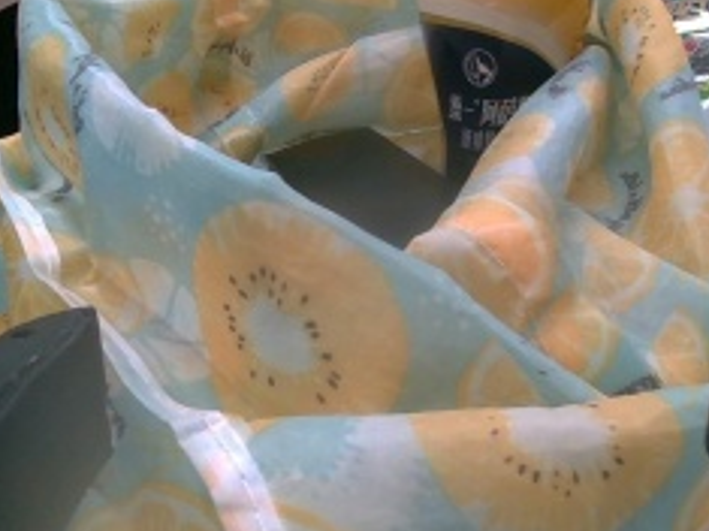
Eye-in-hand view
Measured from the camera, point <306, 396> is 4.8 inches away.
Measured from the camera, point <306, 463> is 4.0 inches away.
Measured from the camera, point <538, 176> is 6.1 inches away.
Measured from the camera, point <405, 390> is 4.7 inches away.
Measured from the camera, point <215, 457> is 4.0 inches away.
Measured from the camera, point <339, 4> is 11.1 inches away.
